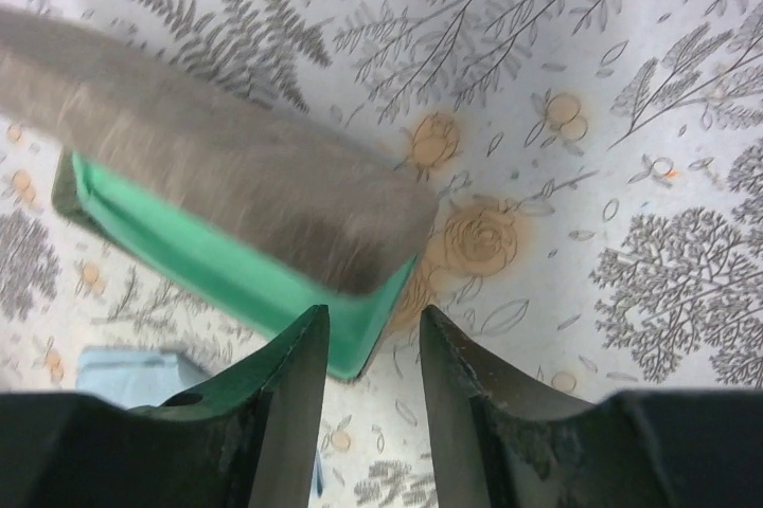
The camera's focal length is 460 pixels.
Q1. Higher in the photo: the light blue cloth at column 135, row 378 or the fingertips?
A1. the fingertips

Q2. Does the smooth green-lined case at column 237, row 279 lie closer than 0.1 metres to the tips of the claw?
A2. yes

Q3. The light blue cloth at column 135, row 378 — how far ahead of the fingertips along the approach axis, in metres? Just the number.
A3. 0.021

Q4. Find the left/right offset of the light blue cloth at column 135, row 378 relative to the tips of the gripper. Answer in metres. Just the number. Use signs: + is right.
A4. -0.122

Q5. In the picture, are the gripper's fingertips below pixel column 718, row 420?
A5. no

